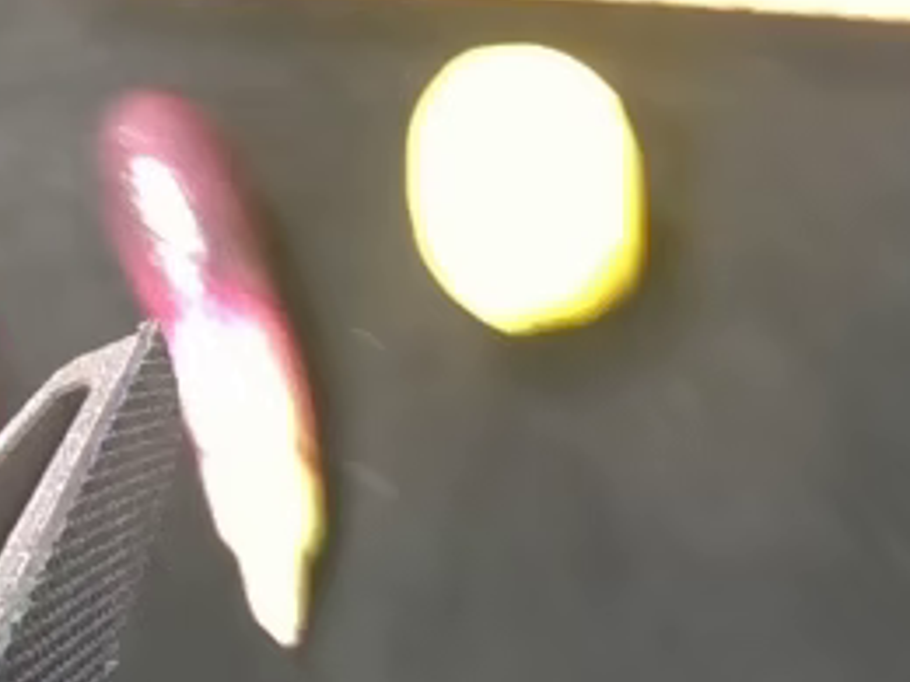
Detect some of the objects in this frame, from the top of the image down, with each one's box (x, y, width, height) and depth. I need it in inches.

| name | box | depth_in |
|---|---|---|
| yellow lemon | [406, 45, 238, 287] | 11.9 |
| purple eggplant | [102, 94, 220, 553] | 12.8 |

